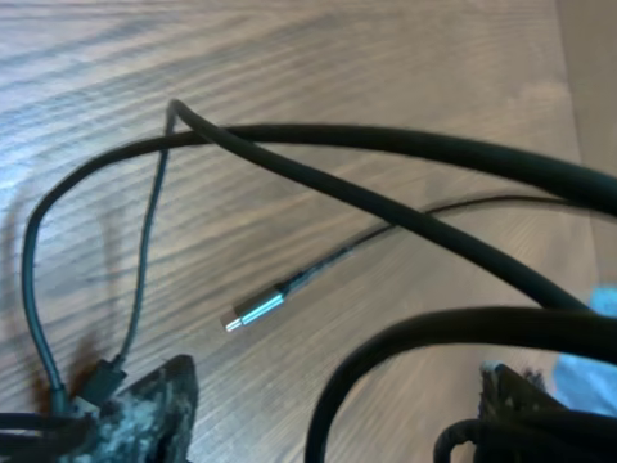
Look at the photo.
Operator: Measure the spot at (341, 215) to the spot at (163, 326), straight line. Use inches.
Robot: 6.2 inches
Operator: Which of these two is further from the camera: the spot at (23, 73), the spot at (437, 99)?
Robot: the spot at (437, 99)
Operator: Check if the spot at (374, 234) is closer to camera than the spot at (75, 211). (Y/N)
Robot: N
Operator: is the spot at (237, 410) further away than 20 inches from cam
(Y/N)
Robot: N
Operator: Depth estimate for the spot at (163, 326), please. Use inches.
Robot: 9.5 inches
